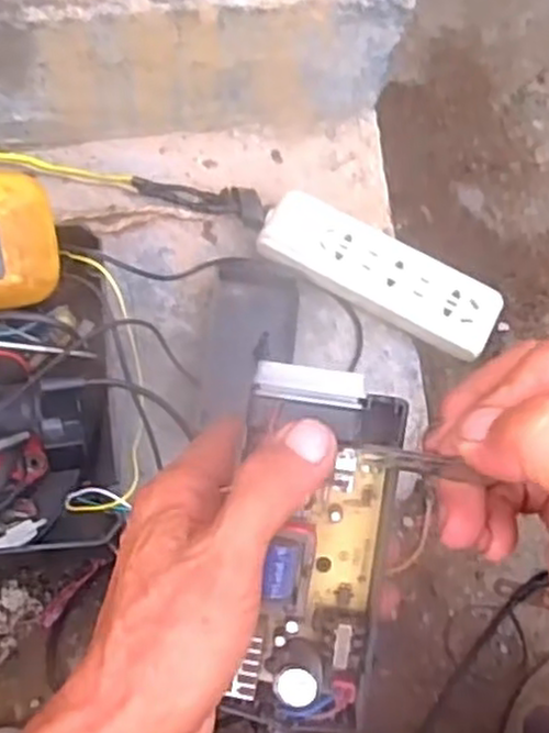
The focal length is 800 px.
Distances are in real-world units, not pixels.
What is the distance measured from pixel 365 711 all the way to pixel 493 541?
53.5cm

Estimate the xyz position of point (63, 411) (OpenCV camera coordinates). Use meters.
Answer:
(-0.135, 0.029, 0.492)

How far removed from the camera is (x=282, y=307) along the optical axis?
59.3 centimetres

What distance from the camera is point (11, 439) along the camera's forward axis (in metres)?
0.490

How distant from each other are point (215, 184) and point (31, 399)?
246 mm

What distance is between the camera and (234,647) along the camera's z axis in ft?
0.888

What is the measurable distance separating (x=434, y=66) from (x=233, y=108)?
45.3 centimetres

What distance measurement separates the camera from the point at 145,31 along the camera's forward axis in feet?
1.770

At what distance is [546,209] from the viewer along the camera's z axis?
938 mm

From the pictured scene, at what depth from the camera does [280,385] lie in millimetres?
294

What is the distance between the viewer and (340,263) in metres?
0.589

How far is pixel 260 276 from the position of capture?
60.0cm

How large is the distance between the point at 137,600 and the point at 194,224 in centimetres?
39.9

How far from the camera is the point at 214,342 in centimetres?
58.5

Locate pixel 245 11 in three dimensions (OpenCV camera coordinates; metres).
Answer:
(-0.022, -0.234, 0.540)

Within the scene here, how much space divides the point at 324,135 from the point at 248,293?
0.513ft

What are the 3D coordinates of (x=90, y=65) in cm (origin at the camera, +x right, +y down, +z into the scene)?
(-13.1, -20.9, 55.7)

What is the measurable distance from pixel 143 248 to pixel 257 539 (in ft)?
1.252
